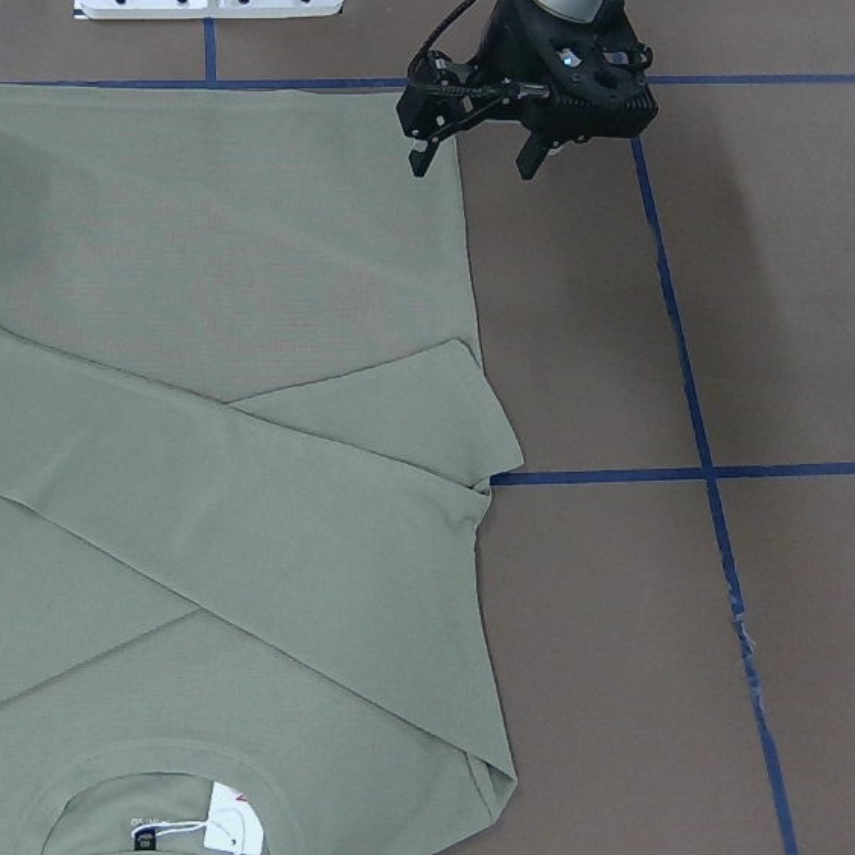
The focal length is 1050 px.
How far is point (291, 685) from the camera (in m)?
0.775
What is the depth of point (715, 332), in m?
0.919
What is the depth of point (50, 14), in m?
1.023
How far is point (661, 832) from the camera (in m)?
0.742
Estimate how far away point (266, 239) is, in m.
0.926
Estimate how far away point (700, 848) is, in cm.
73.4
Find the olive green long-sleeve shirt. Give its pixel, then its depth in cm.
(177, 457), 83.9 cm
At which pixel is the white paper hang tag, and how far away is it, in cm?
(233, 826), 72.7 cm
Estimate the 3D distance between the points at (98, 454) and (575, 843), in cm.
45.1
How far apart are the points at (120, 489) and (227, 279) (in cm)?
20.8
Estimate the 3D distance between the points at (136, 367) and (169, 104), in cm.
26.5
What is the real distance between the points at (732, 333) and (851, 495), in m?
0.162
